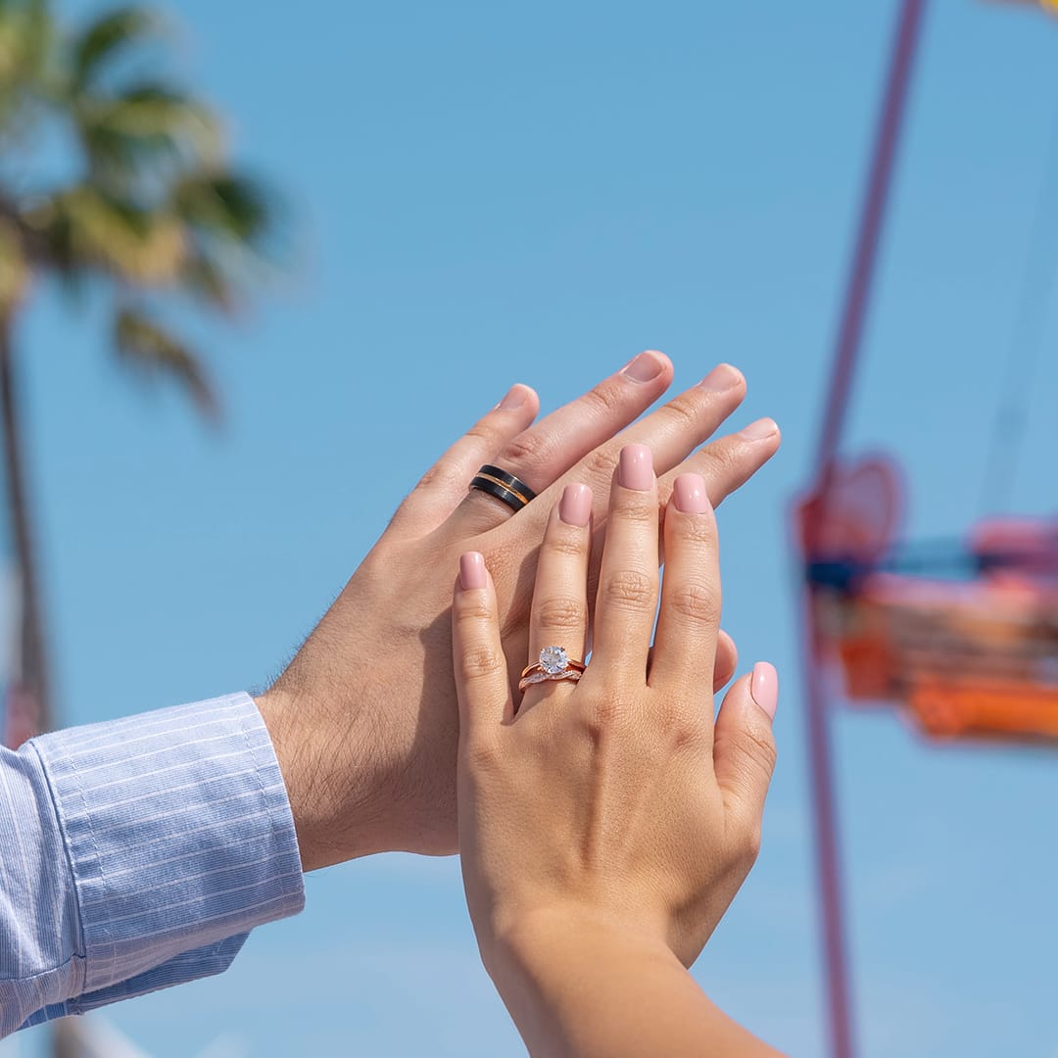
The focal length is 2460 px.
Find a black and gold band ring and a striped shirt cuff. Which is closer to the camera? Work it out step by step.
Black and gold band ring: pixel (503, 487), depth ≈ 91.3 cm
Striped shirt cuff: pixel (170, 842), depth ≈ 81.7 cm
Comparison: 81.7 < 91.3
Closer: striped shirt cuff
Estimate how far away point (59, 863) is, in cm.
80.2
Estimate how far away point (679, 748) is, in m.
0.740
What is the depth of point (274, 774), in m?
0.830
